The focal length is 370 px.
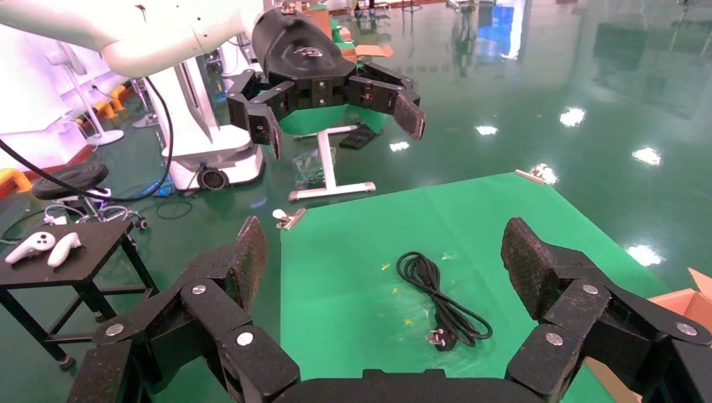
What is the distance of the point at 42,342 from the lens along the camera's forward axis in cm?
120.8

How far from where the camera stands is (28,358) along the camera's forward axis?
4.470 feet

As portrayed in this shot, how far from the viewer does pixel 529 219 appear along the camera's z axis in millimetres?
736

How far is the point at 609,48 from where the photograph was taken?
10.906 ft

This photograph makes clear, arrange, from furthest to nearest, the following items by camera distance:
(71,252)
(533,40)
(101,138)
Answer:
(533,40), (101,138), (71,252)

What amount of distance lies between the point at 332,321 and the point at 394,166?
5.920 ft

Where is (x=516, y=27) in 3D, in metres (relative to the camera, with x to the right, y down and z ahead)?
(1.749, -1.970, 4.014)

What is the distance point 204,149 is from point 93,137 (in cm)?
141.3

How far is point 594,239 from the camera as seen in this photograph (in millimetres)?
680

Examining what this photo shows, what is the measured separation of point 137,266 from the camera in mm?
1411

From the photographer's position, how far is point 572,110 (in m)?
2.48

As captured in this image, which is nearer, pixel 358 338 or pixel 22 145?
pixel 358 338

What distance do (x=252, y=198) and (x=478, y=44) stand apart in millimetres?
2873

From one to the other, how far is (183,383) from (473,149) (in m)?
1.91

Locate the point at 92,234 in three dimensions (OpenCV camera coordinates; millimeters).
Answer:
(-888, 97, 1214)

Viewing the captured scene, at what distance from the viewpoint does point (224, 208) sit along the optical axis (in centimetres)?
218.2

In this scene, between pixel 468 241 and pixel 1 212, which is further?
pixel 1 212

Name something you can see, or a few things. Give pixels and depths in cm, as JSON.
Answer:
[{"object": "small black side table", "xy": [91, 259], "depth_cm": 110.9}]
